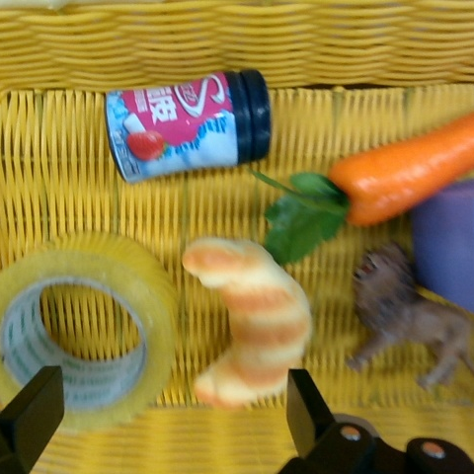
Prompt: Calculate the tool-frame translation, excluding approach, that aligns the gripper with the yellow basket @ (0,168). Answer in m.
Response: Move the gripper 0.112 m to the left and 0.094 m up.

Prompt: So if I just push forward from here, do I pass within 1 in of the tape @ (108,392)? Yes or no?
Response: No

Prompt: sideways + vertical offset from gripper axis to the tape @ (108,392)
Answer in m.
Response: The in-plane displacement from the gripper axis to the tape @ (108,392) amounts to 0.046 m to the left and 0.039 m down.

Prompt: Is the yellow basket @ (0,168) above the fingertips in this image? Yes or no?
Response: Yes.

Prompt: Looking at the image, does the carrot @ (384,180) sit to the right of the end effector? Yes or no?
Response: Yes

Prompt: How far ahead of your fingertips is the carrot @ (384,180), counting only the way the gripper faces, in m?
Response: 0.041 m from the fingertips.

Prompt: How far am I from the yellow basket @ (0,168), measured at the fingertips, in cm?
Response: Estimated at 16.6 cm.

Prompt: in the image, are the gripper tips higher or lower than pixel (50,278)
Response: The gripper tips are lower in the image.

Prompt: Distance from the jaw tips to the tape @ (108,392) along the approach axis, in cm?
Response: About 5.9 cm along the axis.

